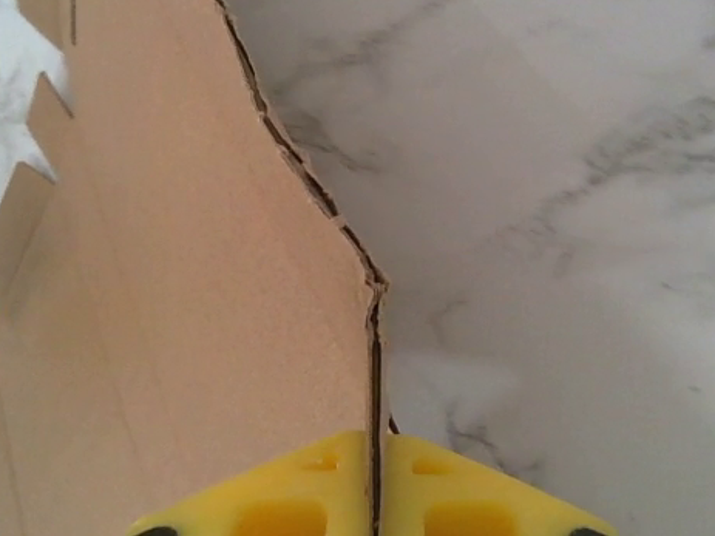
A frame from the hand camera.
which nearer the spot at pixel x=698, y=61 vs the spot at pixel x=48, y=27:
the spot at pixel x=698, y=61
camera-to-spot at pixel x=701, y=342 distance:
5.0 inches
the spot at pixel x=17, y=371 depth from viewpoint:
16.5 inches
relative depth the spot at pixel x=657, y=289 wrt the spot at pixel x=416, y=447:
1.9 inches
